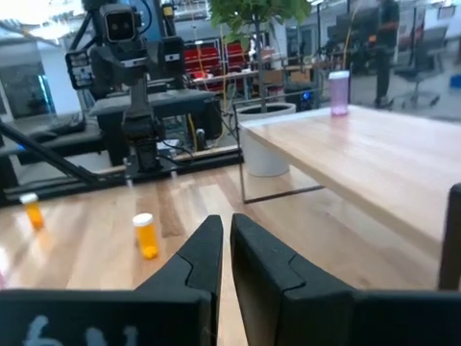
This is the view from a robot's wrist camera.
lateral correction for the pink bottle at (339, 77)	right
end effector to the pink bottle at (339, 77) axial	0.379 meters
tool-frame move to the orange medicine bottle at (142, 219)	left 0.085 meters; down 0.151 meters; forward 0.280 meters
